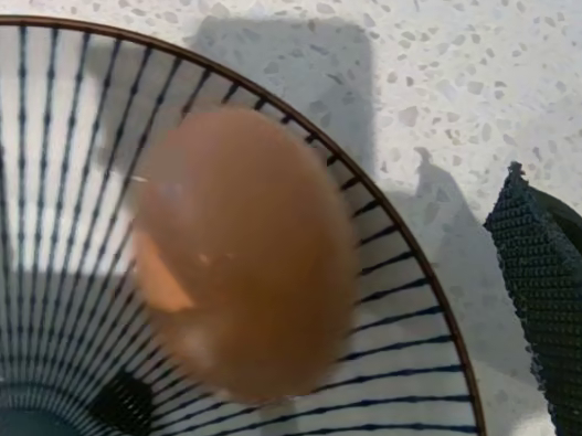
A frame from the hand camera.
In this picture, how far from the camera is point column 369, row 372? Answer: Around 15.7 cm.
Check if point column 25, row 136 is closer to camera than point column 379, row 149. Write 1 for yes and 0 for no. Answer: 1
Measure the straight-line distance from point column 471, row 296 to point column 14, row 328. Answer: Around 11.1 cm.
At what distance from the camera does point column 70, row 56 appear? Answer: Around 14.7 cm.
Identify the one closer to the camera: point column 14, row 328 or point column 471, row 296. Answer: Point column 14, row 328.
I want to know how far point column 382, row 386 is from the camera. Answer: Around 15.5 cm.
